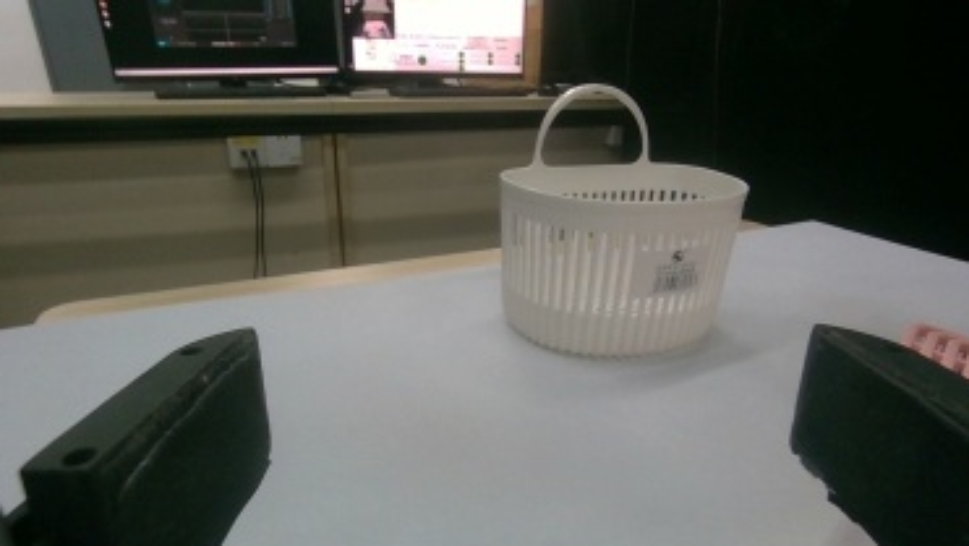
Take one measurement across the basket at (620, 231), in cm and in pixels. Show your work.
Actual span ~ 14.1 cm
Opposite edges: (502, 196), (726, 256)
Span in pixels = sqrt((726 - 502)**2 + (256 - 196)**2) = 232 px
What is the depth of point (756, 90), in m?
1.25
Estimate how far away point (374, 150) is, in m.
1.50
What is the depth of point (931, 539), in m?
0.06
